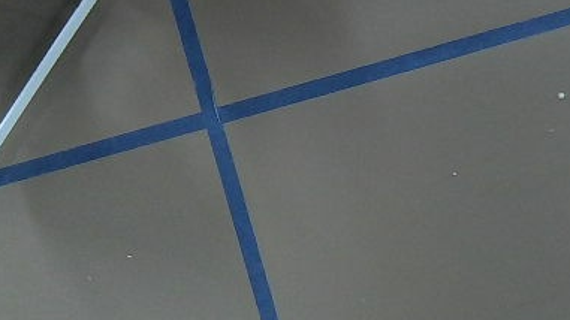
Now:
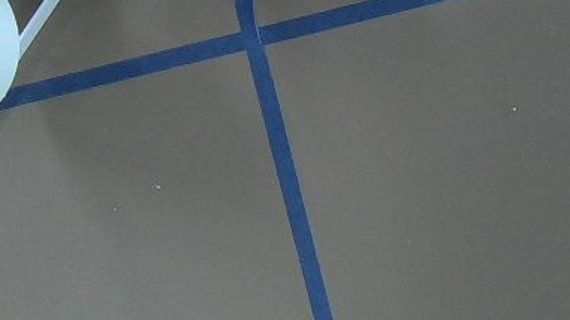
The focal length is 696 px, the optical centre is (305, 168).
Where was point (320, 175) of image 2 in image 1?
[279, 240]
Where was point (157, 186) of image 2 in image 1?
[128, 255]
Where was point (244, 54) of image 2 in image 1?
[205, 132]
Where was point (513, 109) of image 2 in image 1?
[455, 174]
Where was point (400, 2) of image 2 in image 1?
[345, 80]
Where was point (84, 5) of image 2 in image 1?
[59, 93]
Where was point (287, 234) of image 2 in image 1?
[250, 296]
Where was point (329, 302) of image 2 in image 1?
out of view
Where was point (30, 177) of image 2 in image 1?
[12, 251]
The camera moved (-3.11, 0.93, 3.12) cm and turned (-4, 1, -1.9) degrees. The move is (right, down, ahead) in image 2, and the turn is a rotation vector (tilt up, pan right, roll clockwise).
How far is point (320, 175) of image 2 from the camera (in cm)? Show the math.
In image 1: (279, 240)
Lens distortion: small
Without the rotation = (279, 240) rotated by (4, -1, 1.9) degrees = (265, 190)
Shift in x = 265 − 320 = -55 px
Pixels from centre = 265 − 305 = -40 px
Depth = (focal length × move right − pixels from centre × move ahead) ÷ shift = (696 × (-3.11) − (-40) × 3.12) ÷ (-55) = (-2164.56 − (-124.8)) ÷ (-55) = -2039.76 ÷ (-55) = 37.1 cm
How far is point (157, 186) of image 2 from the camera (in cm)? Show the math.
In image 1: (128, 255)
Lens distortion: small
Without the rotation = (128, 255) rotated by (4, -1, 1.9) degrees = (114, 200)
Shift in x = 114 − 157 = -43 px
Pixels from centre = 114 − 305 = -191 px
Depth = (focal length × move right − pixels from centre × move ahead) ÷ shift = (696 × (-3.11) − (-191) × 3.12) ÷ (-43) = (-2164.56 − (-595.92)) ÷ (-43) = -1568.64 ÷ (-43) = 36.5 cm
